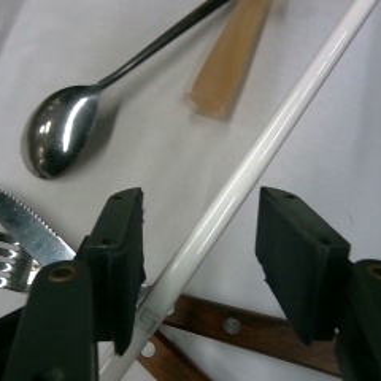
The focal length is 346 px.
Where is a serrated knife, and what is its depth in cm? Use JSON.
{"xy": [15, 218], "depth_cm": 15.9}
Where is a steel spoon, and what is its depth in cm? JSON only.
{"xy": [62, 132], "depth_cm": 16.7}
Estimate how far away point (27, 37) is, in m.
0.199
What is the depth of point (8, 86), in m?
0.190
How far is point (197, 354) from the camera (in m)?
0.142
